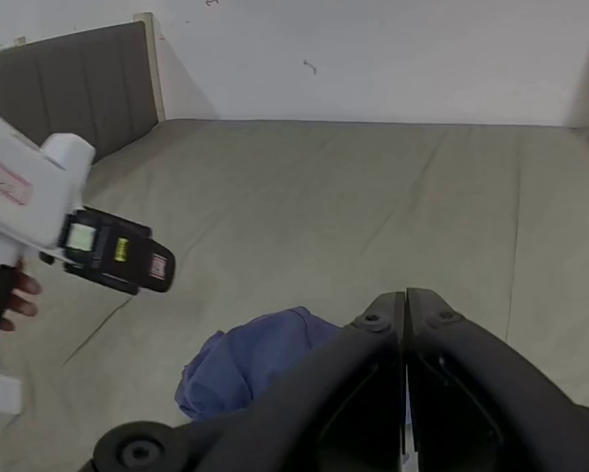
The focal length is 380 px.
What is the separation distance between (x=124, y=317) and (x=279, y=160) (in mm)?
530

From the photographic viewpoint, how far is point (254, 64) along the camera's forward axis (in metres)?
1.14

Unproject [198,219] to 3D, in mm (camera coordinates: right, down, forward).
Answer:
(-179, -24, 713)

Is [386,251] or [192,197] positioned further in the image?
[192,197]

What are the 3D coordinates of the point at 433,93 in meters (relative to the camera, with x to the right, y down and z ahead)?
(0.396, -0.407, 0.995)

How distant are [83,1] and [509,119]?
5.479 ft

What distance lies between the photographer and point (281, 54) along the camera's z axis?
109.1cm

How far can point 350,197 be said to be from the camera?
713 mm

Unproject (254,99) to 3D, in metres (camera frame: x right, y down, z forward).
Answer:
(-0.143, -0.433, 1.207)

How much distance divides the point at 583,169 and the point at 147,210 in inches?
37.01

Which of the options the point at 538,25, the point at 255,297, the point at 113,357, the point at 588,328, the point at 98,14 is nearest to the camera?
the point at 588,328

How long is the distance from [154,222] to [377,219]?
1.357 ft

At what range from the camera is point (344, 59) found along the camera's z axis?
103.1 cm

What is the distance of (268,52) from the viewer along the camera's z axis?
110.2 centimetres

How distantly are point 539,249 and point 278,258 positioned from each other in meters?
0.39

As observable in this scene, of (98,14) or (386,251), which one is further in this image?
(98,14)

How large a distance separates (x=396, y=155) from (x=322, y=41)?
1.471 ft

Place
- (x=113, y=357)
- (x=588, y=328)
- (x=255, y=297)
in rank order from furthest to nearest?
(x=255, y=297)
(x=113, y=357)
(x=588, y=328)

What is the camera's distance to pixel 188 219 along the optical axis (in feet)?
2.34

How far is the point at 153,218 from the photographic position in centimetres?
72.5

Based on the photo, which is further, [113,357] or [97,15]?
[97,15]

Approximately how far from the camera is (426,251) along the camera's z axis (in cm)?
55.0

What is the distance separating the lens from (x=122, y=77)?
1.09m
